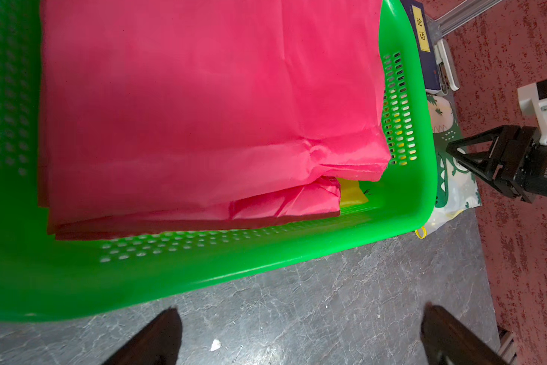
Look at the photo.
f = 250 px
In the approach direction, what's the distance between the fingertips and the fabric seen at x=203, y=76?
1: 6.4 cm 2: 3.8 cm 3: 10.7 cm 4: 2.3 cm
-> 3: 10.7 cm
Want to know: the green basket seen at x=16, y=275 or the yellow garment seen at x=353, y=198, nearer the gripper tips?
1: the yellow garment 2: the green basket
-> 2: the green basket
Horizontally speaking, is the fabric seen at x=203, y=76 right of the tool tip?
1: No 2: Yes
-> 1: No
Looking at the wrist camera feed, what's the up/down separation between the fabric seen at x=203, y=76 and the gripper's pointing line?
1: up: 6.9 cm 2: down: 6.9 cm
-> 1: up: 6.9 cm
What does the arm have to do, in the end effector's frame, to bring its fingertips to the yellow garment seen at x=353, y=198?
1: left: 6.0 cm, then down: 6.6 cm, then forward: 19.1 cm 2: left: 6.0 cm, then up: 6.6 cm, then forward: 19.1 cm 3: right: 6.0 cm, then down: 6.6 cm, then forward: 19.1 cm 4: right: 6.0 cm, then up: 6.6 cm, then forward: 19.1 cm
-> 3: right: 6.0 cm, then down: 6.6 cm, then forward: 19.1 cm
